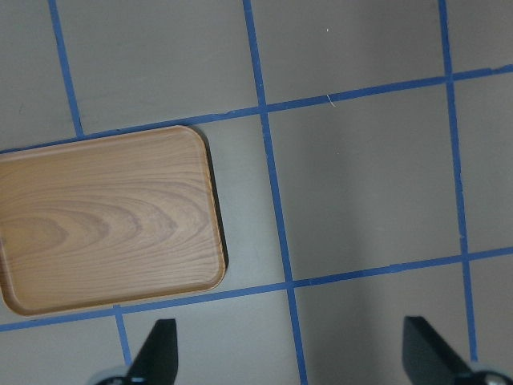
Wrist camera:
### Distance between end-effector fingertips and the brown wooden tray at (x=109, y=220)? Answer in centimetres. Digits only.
40.2

